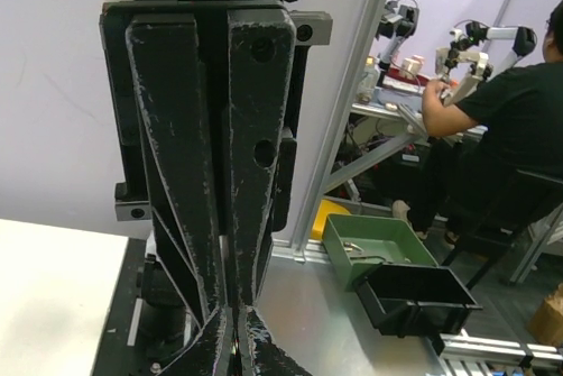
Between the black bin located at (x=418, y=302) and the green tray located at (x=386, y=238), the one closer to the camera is the black bin.
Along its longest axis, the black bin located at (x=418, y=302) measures 19.1 cm.
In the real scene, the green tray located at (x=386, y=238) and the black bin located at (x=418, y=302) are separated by 31.2 cm, point to point.
